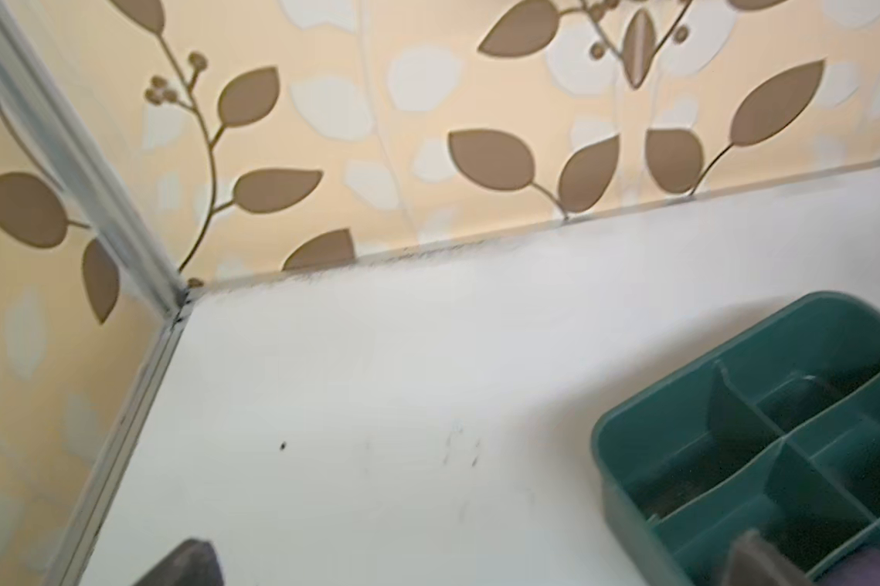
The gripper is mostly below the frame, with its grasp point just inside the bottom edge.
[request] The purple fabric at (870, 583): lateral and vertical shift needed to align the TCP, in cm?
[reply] 21 to the right, then 17 down
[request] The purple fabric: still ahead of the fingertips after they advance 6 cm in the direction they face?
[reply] yes
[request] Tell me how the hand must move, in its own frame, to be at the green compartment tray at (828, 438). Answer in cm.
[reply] 27 to the right, then 19 down, then 23 forward
